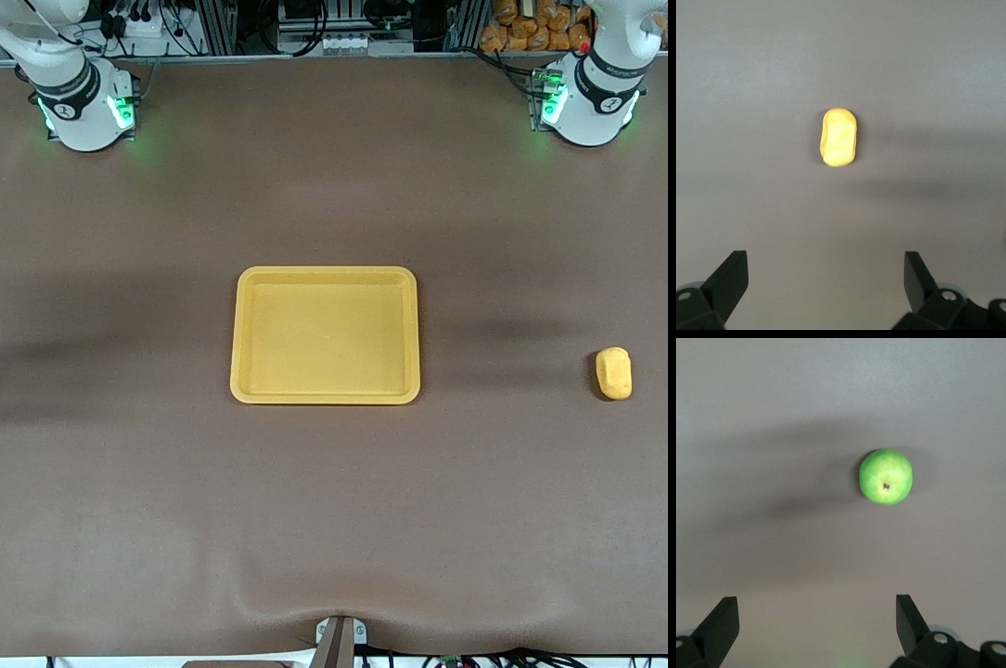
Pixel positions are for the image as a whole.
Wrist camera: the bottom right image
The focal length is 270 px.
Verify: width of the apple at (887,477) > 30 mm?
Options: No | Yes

Yes

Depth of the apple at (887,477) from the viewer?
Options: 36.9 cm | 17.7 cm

36.9 cm

